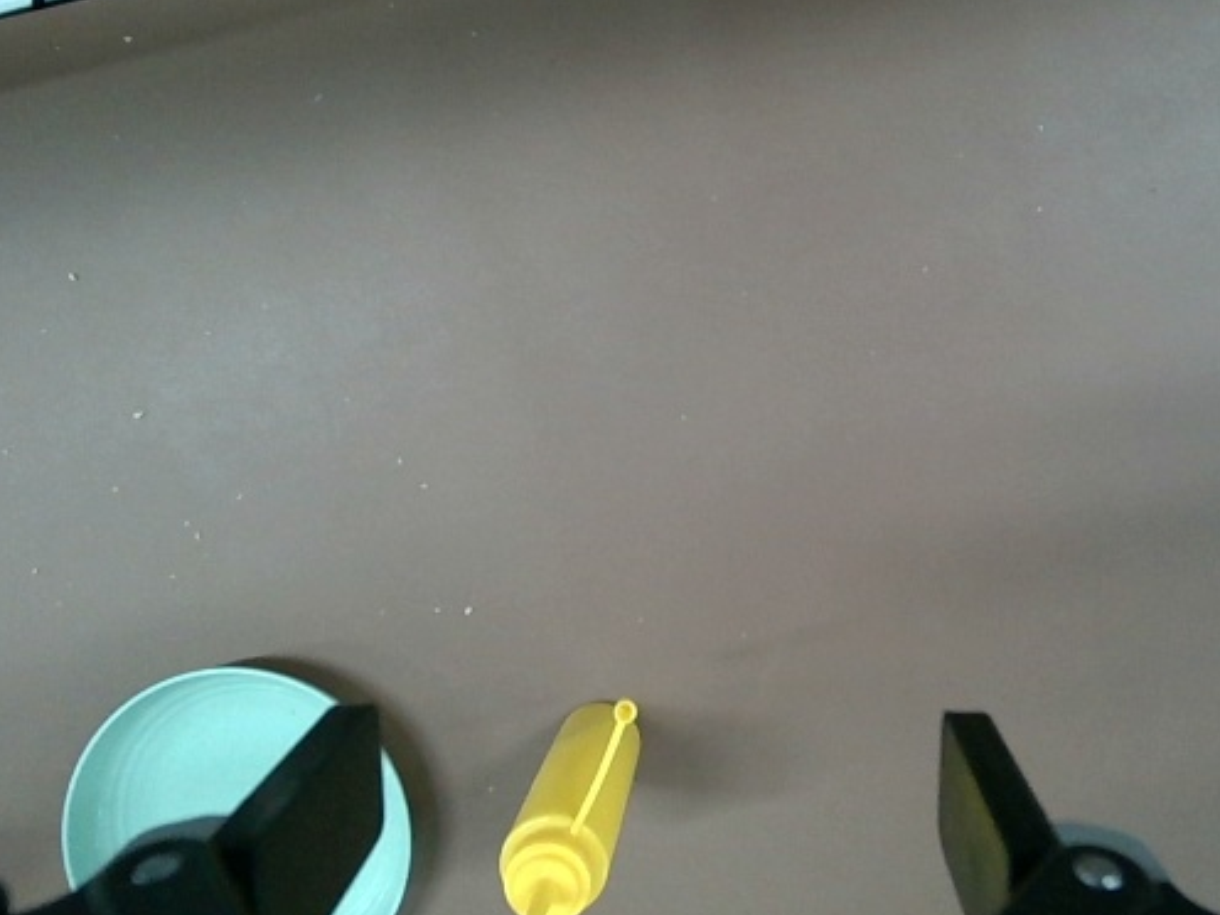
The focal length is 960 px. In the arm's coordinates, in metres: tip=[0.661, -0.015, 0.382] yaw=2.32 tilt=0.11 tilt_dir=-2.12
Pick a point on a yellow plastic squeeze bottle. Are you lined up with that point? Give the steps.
Yellow plastic squeeze bottle: pixel (557, 859)
Spot straight below the gripper: (729, 482)
Gap right in the image ≈ -0.072 m
Gap up in the image ≈ -0.145 m
Image right, in the arm's axes = (cos(yaw), sin(yaw)) = (cos(2.32), sin(2.32)) = (-0.681, 0.732)
Image up, in the arm's axes = (-sin(yaw), cos(yaw)) = (-0.732, -0.681)
Move = gap right · image right + gap up · image up = -0.072 · (-0.681, 0.732) + (-0.145) · (-0.732, -0.681) = (0.155, 0.046) m
Target = tip + move = (0.661, -0.015) + (0.155, 0.046) = (0.816, 0.031) m
Length of the move = √(0.155² + 0.046²) = 0.162 m
Lined up (within 0.02 m)? 0.162 ≥ 0.02, so no
